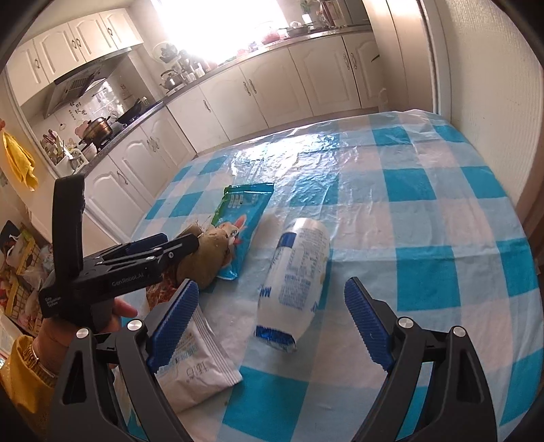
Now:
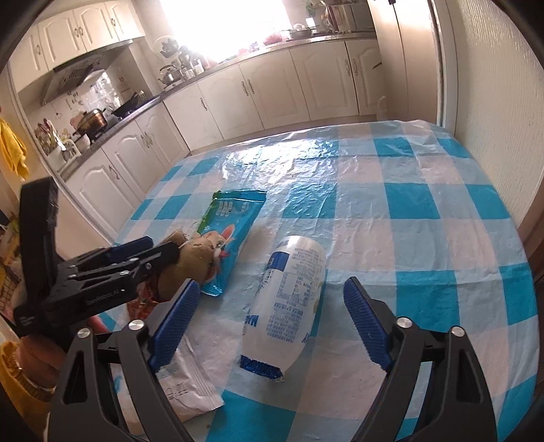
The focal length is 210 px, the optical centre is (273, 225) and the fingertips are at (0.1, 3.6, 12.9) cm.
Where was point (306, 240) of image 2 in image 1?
[311, 221]
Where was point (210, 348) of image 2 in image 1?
[227, 328]
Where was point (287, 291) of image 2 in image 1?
[296, 265]
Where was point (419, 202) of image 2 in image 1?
[416, 186]
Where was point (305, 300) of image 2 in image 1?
[312, 272]
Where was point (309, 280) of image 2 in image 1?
[315, 255]
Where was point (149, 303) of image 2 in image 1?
[169, 290]
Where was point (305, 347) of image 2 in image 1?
[314, 318]
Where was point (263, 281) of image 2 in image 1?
[274, 259]
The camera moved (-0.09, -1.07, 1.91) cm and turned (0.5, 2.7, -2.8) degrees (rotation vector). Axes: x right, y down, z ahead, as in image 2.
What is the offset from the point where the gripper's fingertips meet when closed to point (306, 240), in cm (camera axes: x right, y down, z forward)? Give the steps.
Same point in image 1: (311, 221)
Lens distortion: small
Without the rotation = (311, 221) rotated by (-0.5, -2.7, 2.8) degrees = (301, 224)
Parallax in y = 224 - 240 = -16 px
Pixels from centre = 224 - 225 = -1 px
Depth = (focal length × move down - pixels from centre × move ahead) / parallax = (210 × (-1.07) - (-1) × 1.91) / (-16) = (-224.7 - (-1.91)) / (-16) = -222.79 / (-16) = 13.9 cm
Right of the camera = (x - centre x) × depth / focal length = (306 - 273) × 13.9 / 210 = 2.2 cm
Down from the camera = (y - centre y) × depth / focal length = (240 - 225) × 13.9 / 210 = 1.0 cm
Offset = (right, down, depth) - fingertips = (2.2, 1.0, 13.9) - (0.1, 3.6, 12.9) = (2.1, -2.6, 1.0) cm
Would the fingertips close on that exact spot? no
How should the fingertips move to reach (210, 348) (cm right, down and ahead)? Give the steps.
Same point in image 1: (227, 328)
Lens distortion: too large to triangulate
Estimated depth ≈ 14.5 cm
Right of the camera ≈ -5.2 cm
Down from the camera ≈ 10.1 cm
Offset = (right, down, depth) - fingertips = (-5.2, 10.1, 14.5) - (0.1, 3.6, 12.9) = (-5.3, 6.5, 1.6) cm
Would the fingertips close on that exact spot? no
